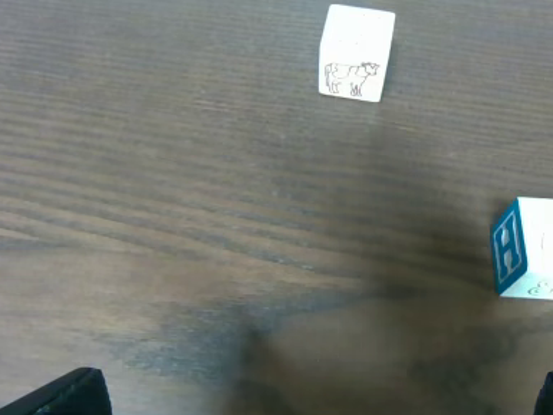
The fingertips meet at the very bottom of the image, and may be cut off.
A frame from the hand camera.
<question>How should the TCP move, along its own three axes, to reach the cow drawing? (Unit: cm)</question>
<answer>1.1 cm to the right, 4.3 cm up, 15.3 cm forward</answer>
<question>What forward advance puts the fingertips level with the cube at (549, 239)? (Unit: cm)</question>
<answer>~7.7 cm</answer>
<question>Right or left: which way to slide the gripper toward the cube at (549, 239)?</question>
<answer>Right</answer>
